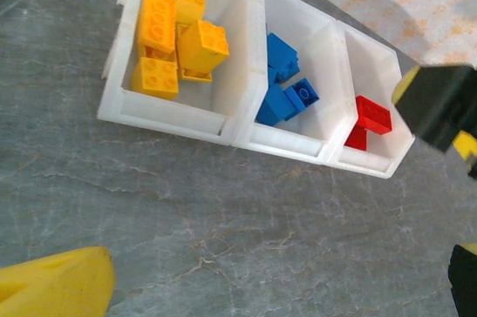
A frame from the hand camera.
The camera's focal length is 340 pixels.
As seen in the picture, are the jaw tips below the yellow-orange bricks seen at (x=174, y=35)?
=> Yes.
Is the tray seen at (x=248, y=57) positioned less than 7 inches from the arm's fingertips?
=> No.
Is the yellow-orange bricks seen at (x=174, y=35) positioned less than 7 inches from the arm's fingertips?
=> No.
